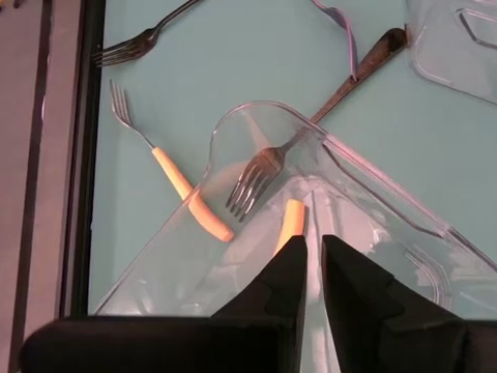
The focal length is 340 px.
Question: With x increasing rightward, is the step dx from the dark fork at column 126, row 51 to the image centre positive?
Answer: yes

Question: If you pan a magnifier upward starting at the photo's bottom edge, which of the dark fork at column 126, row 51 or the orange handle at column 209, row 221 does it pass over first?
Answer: the orange handle

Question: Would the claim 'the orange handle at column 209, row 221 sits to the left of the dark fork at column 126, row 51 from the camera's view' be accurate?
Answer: no

